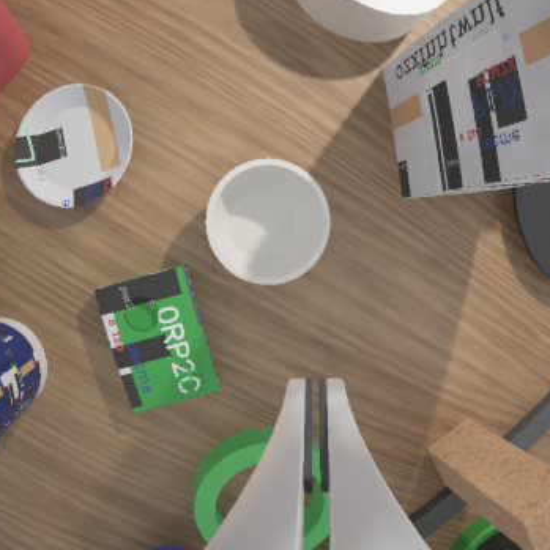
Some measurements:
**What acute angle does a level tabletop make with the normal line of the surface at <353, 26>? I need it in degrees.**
0

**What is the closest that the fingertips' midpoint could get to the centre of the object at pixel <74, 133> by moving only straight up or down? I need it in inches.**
5.5

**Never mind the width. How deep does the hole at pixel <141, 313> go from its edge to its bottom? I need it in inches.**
0.2

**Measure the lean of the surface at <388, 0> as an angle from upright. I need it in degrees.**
90

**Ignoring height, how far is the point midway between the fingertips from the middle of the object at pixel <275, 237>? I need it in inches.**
2.0

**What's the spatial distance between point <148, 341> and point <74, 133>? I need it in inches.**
5.5

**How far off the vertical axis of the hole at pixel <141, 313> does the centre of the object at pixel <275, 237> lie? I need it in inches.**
3.7

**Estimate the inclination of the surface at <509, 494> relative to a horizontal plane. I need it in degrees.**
90

